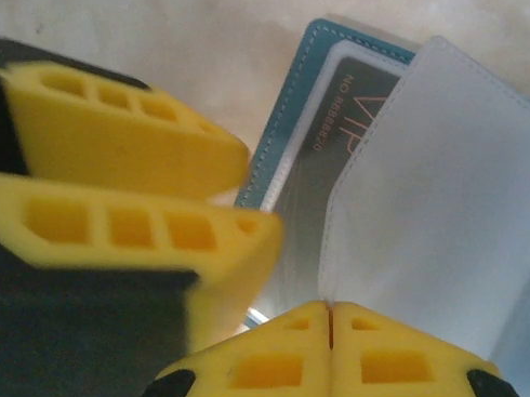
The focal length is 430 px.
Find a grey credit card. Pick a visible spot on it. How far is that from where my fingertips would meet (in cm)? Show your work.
Where the fingertips would meet: at (328, 325), depth ≈ 9.3 cm
Grey credit card: at (358, 78), depth ≈ 13.5 cm
Forward = object depth − fingertip depth = 13.5 − 9.3 = 4.2 cm
Right of the fingertips ≈ 1.0 cm
Down from the fingertips ≈ -6.3 cm
Total distance = √(forward² + right² + down²) = √(4.2² + 1.0² + (-6.3)²) = 7.6 cm
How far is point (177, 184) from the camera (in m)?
0.123
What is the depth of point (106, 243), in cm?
7.1
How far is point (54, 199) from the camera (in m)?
0.073
